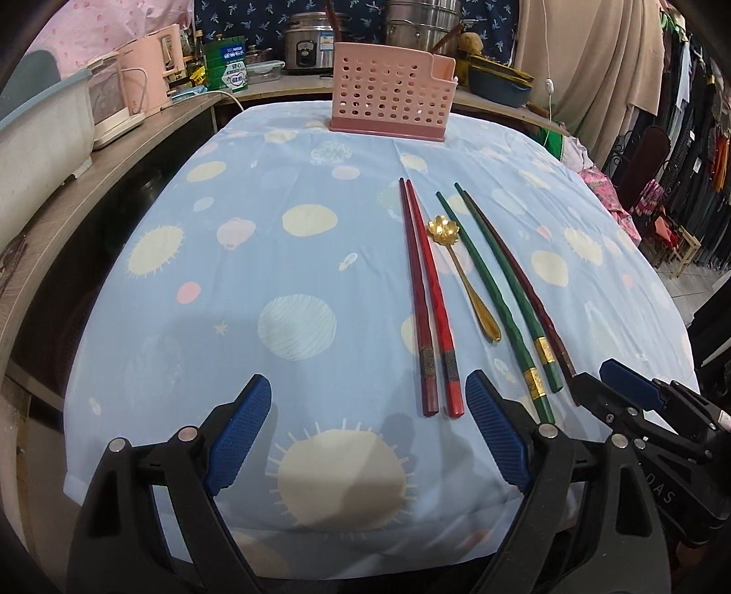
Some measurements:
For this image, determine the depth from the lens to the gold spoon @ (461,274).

20.2 cm.

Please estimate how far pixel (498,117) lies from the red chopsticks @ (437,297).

83.5 cm.

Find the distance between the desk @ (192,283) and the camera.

17.8 cm.

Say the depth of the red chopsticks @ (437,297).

18.3 cm.

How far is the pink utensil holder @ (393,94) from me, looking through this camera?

32.5 cm.

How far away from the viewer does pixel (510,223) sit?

25.3 cm.

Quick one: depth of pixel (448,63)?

32.1 cm.

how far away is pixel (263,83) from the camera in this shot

66.0 cm.

